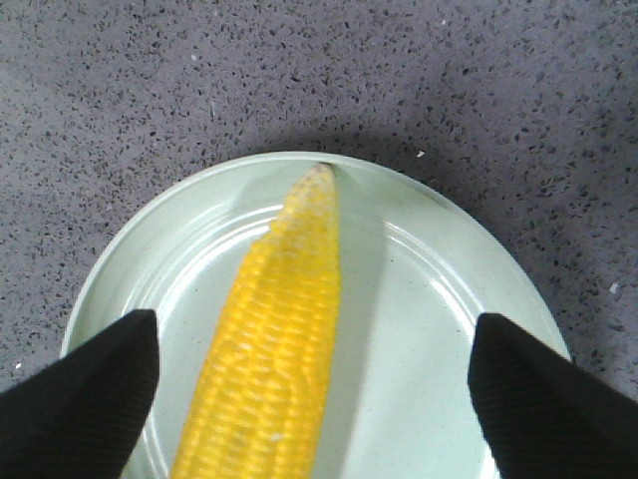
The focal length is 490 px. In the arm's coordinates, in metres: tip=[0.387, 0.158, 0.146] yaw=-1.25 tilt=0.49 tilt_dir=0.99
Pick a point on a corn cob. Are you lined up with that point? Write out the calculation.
Corn cob: pixel (255, 414)
Where the gripper would land: (373, 304)
Offset right in the image ~ -0.029 m
Offset up in the image ~ -0.031 m
Image right, in the arm's axes = (cos(yaw), sin(yaw)) = (cos(-1.25), sin(-1.25)) = (0.315, -0.949)
Image up, in the arm's axes = (-sin(yaw), cos(yaw)) = (0.949, 0.315)
Move = offset right * image right + offset up * image up = -0.029 * (0.315, -0.949) + (-0.031) * (0.949, 0.315) = (-0.039, 0.018) m
New position = tip + move = (0.387, 0.158) + (-0.039, 0.018) = (0.348, 0.176) m
Distance to move = sqrt((-0.039)**2 + 0.018**2) = 0.043 m
Lined up (within 0.02 m)? 0.043 >= 0.02, so no
